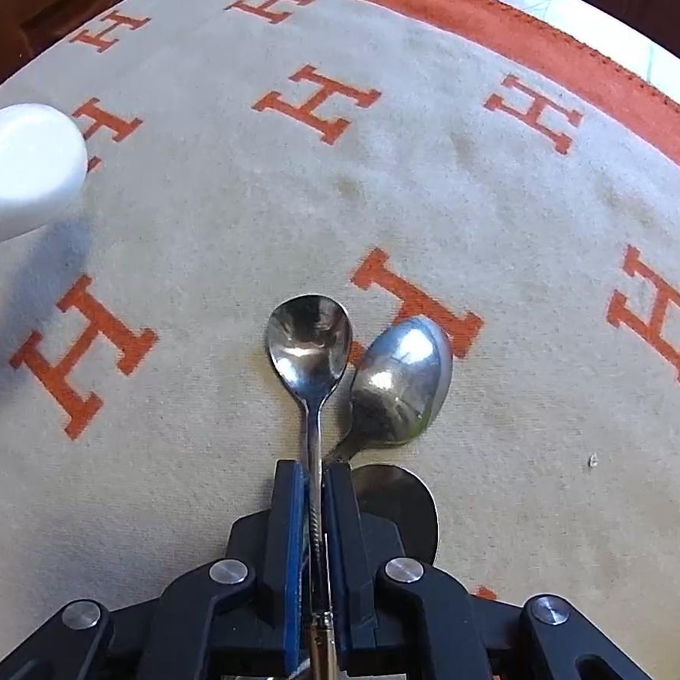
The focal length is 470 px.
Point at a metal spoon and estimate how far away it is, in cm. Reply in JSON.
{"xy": [401, 382], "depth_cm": 13.5}
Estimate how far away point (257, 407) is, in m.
0.14
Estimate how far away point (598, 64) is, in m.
0.21
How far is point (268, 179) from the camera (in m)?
0.18
